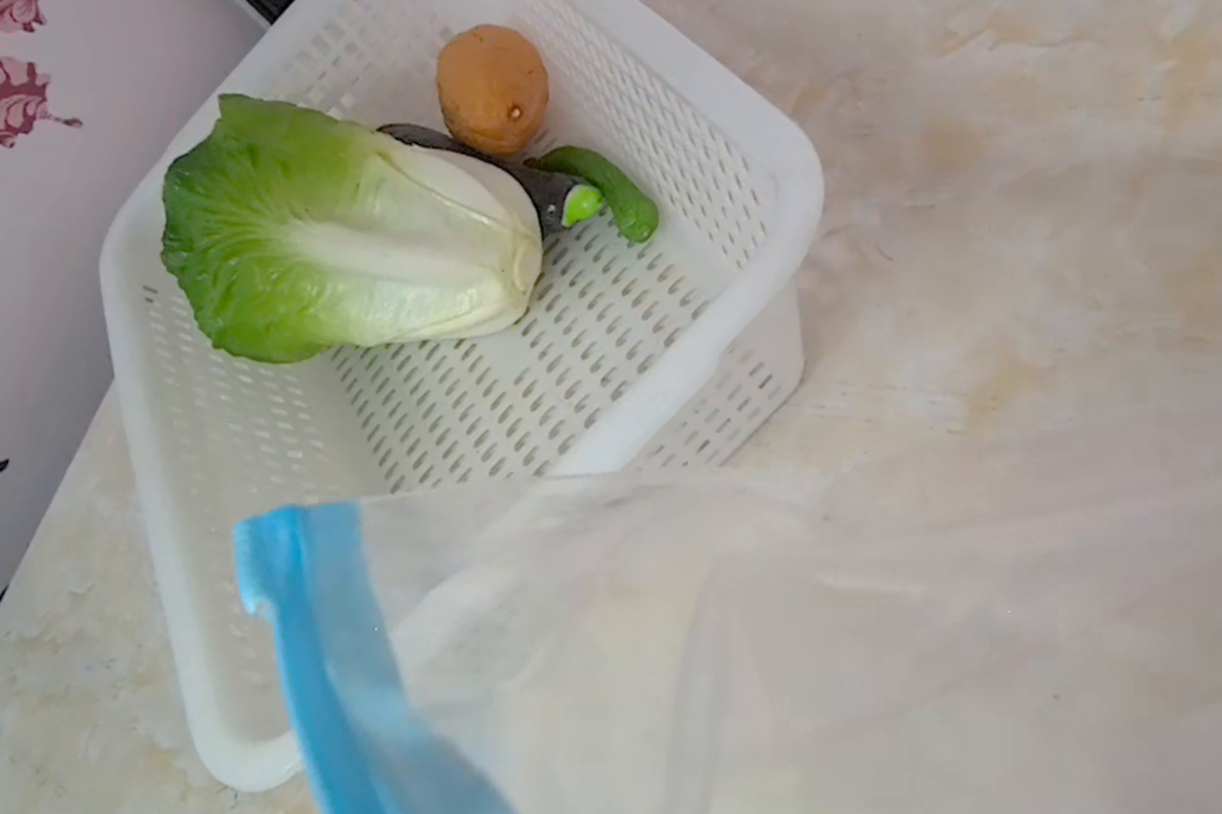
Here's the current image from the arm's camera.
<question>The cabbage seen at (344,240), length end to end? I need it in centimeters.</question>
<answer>18.0 centimeters</answer>
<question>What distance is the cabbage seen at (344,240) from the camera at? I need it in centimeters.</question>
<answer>41.2 centimeters</answer>
